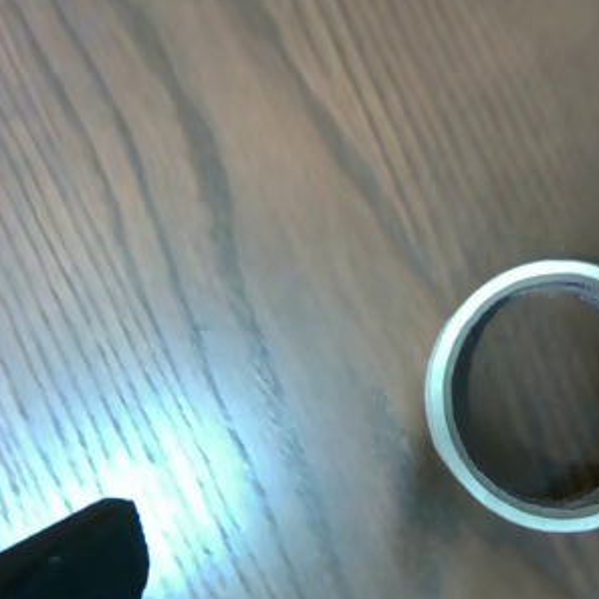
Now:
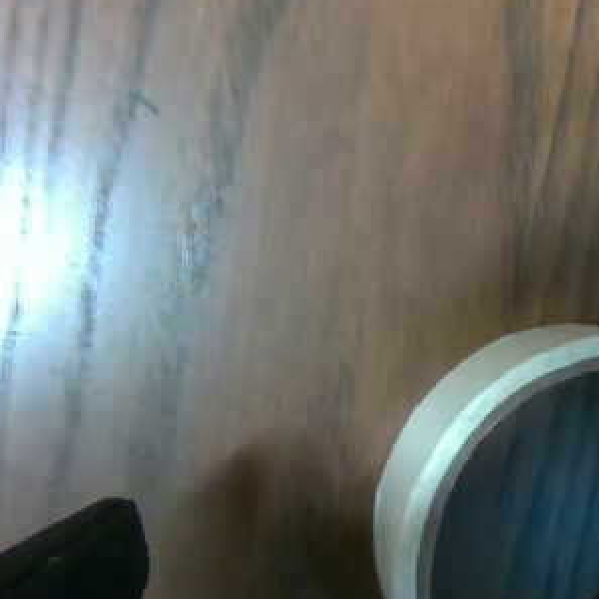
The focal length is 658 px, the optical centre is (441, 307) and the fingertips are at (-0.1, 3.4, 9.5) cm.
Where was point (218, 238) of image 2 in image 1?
[274, 366]
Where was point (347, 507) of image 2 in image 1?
[421, 457]
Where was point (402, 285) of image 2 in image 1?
[375, 329]
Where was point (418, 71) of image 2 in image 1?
[315, 224]
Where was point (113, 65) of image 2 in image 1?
[177, 319]
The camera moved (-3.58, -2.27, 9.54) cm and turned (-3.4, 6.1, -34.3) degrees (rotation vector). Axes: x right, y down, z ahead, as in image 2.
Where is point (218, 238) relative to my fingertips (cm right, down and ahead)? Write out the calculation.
Same point in image 1: (274, 366)
Lens distortion: small
Corrected for the turn = (274, 366) rotated by (3.4, -6.1, 34.3) degrees = (208, 202)
Disparity in y = 202 - 238 = -36 px
Pixels from centre = 202 - 307 = -105 px
Depth = (focal length * move down - pixels from centre * move ahead) / disparity = (658 * (-2.27) - (-105) * 9.54) / (-36) = (-1493.66 - (-1001.7)) / (-36) = -491.96 / (-36) = 13.7 cm
Right of the camera = (x - centre x) * depth / focal length = (218 - 441) * 13.7 / 658 = -4.6 cm
Down from the camera = (y - centre y) * depth / focal length = (238 - 307) * 13.7 / 658 = -1.4 cm
Offset = (right, down, depth) - fingertips = (-4.6, -1.4, 13.7) - (-0.1, 3.4, 9.5) = (-4.5, -4.8, 4.2) cm
Would closing now pinch that exact spot? no
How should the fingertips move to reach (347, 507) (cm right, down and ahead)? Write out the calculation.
Same point in image 1: (421, 457)
Lens distortion: small
Corrected for the turn = (421, 457) rotated by (3.4, -6.1, 34.3) degrees = (285, 363)
Disparity in y = 363 - 507 = -144 px
Pixels from centre = 363 - 307 = 56 px
Depth = (focal length * move down - pixels from centre * move ahead) / disparity = (658 * (-2.27) - 56 * 9.54) / (-144) = (-1493.66 - 534.24) / (-144) = -2027.9 / (-144) = 14.1 cm
Right of the camera = (x - centre x) * depth / focal length = (347 - 441) * 14.1 / 658 = -2.0 cm
Down from the camera = (y - centre y) * depth / focal length = (507 - 307) * 14.1 / 658 = 4.3 cm
Offset = (right, down, depth) - fingertips = (-2.0, 4.3, 14.1) - (-0.1, 3.4, 9.5) = (-1.9, 0.9, 4.6) cm
Would closing now pinch that exact spot? no
